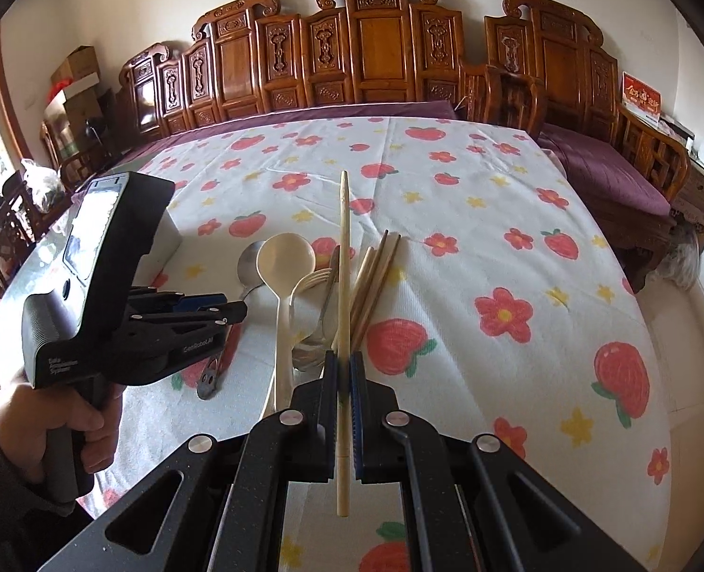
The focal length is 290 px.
The spot at x=260, y=110 — depth?
118.4 cm
Estimate the true distance between the spot at x=260, y=110 and the spot at x=356, y=376.
146.8 cm
delta depth the spot at x=251, y=110 vs the spot at x=367, y=323?
95.5 cm
Depth of the spot at x=390, y=227 from the viewer?
31.1 cm
